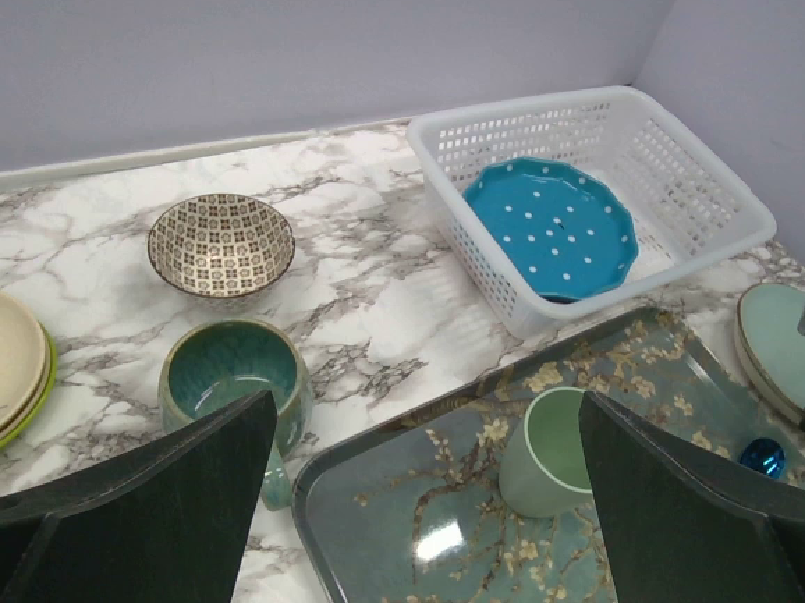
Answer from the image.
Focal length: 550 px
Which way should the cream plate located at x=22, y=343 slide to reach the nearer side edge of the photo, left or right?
Left

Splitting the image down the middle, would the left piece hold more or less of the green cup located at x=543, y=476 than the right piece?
Less

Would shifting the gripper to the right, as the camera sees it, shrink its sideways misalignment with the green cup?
Yes

